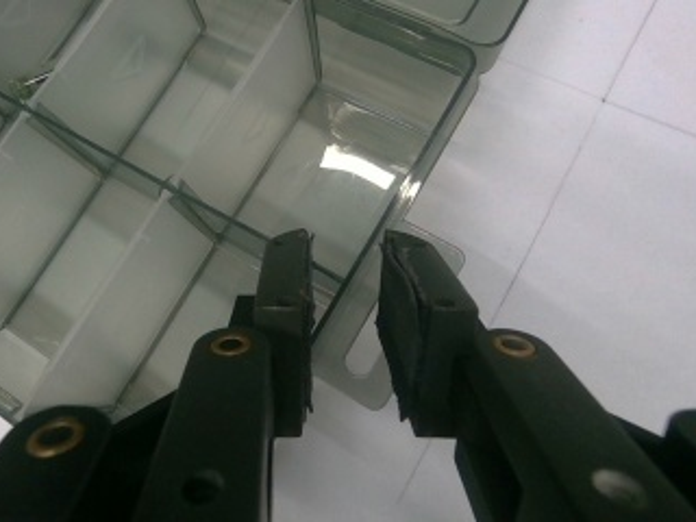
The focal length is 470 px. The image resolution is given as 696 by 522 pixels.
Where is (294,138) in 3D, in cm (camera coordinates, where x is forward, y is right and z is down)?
(15.6, -1.8, -4.1)

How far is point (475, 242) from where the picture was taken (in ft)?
0.484

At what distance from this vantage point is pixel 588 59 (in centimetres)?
16.1

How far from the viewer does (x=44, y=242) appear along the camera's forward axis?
14.5 cm

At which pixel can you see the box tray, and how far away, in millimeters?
(118,205), 153 millimeters

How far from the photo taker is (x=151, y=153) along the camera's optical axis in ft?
0.516

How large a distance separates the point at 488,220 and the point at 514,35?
66mm

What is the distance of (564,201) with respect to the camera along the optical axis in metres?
0.150

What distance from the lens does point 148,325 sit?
0.438ft

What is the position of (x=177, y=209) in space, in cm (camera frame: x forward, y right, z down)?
(11.5, -4.3, -1.3)

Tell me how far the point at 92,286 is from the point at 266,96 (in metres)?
0.083

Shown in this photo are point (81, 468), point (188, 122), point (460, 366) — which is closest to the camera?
point (81, 468)

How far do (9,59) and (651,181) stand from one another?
213mm

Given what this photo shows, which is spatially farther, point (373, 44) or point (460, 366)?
point (373, 44)

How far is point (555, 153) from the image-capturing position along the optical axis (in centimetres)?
15.3

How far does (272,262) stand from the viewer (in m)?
0.088

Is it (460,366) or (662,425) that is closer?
(460,366)

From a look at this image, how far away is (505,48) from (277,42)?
0.273ft
